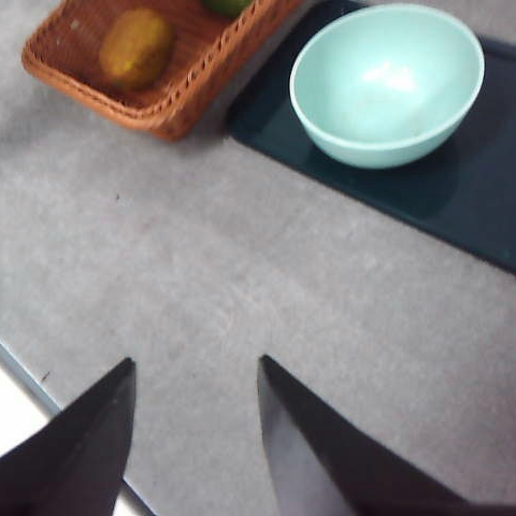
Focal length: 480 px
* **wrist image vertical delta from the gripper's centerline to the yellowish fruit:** 9 cm up.
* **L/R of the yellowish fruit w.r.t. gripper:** Left.
